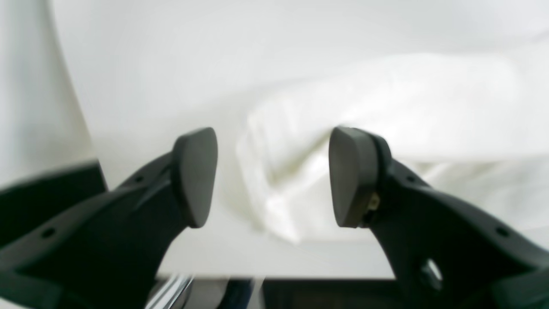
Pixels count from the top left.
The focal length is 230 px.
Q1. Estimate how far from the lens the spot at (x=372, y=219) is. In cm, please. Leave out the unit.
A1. 8.4

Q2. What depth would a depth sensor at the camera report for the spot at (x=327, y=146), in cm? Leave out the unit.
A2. 21.5

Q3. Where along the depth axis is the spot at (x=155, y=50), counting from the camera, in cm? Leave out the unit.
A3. 24.5

